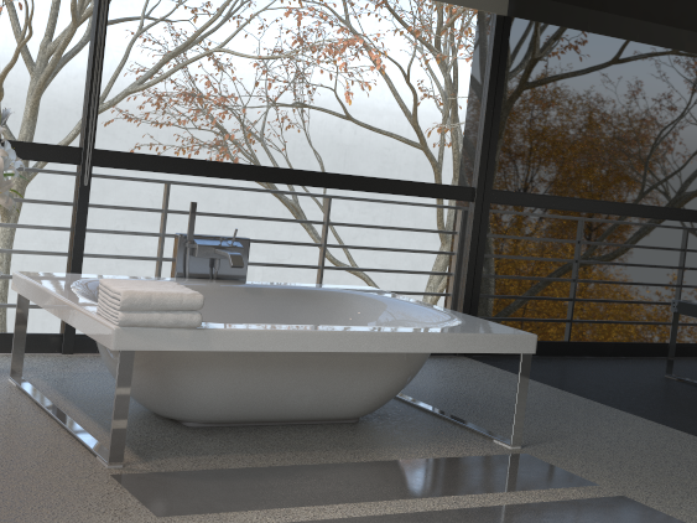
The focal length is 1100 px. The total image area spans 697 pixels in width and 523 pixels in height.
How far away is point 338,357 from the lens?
459cm

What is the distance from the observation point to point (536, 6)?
21.9 feet

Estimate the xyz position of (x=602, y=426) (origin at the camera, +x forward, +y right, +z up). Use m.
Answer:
(5.55, 1.25, -0.81)

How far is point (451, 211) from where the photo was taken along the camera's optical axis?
22303 mm

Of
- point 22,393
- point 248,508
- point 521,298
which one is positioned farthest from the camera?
point 521,298

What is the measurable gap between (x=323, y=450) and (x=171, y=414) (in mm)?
637

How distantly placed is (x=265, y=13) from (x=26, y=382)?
380 centimetres

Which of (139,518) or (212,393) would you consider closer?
(139,518)

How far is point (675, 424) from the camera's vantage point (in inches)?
225

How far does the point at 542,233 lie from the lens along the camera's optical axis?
6567mm

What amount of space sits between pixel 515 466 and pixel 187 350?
1.50 m

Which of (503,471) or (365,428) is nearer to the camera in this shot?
(503,471)

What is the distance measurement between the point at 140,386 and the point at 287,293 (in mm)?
1259

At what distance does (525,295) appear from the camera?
6676 mm

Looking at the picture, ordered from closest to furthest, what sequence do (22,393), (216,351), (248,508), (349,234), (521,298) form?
(248,508) < (216,351) < (22,393) < (521,298) < (349,234)

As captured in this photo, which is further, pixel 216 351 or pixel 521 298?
pixel 521 298

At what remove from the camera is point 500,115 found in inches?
273

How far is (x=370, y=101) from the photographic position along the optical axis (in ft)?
27.6

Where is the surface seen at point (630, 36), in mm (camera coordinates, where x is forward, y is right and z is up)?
(6041, 1543, 1232)

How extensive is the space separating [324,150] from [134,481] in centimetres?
466

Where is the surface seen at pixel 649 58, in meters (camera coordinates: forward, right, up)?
(5.92, 1.61, 1.09)

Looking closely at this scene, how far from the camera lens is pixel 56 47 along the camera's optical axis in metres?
17.9

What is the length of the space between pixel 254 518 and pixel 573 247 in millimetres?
3336
